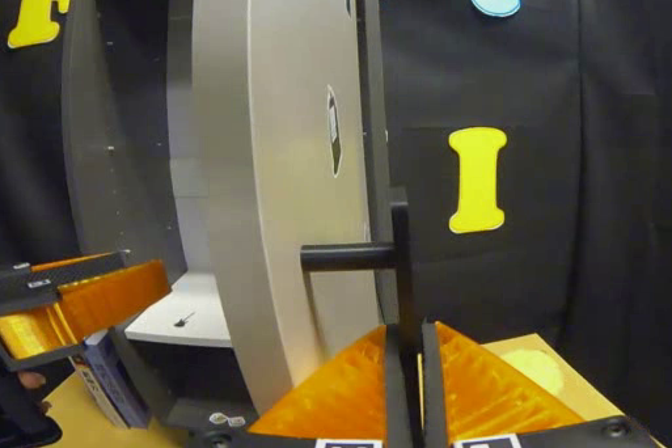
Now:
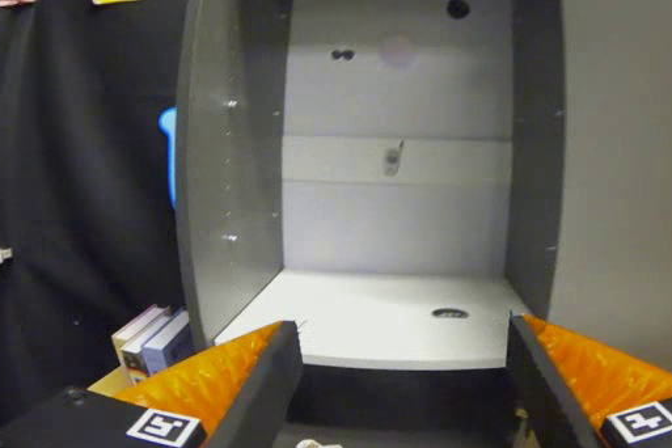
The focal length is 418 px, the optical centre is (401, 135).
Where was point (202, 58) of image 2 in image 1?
[79, 112]
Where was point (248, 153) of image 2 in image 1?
[132, 182]
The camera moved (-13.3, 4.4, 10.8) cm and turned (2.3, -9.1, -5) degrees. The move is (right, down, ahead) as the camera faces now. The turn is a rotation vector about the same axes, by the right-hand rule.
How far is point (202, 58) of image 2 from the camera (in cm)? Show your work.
Match in image 1: (79, 112)
Lens distortion: too large to triangulate
Estimated depth ≈ 34.7 cm
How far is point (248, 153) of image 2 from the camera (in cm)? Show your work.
Match in image 1: (132, 182)
Lens distortion: too large to triangulate
Estimated depth ≈ 46.1 cm
